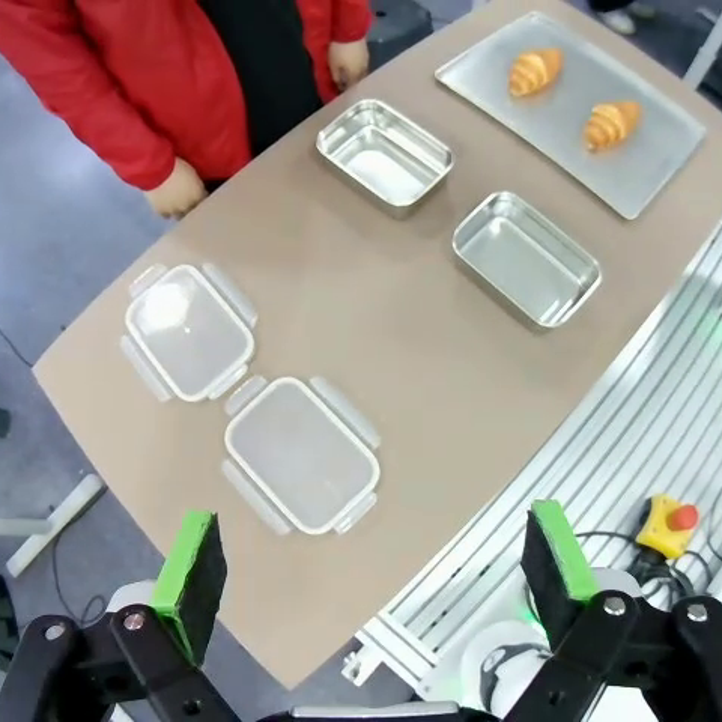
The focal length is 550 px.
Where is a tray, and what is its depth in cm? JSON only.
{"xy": [626, 176], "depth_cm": 77.5}
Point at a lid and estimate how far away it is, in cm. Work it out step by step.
Location: (191, 337)
Opposite edges: (151, 363), (224, 302)
Span in pixels = √((224 − 151)² + (363 − 302)²) = 95 px
Actual span ≈ 13.3 cm
Depth = focal length × actual span ÷ span in pixels = 550 × 13.3 ÷ 95 = 77.0 cm
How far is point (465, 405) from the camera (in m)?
0.690
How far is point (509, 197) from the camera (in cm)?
71.0
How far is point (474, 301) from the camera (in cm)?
72.7
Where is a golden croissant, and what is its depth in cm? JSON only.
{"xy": [536, 68], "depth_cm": 78.7}
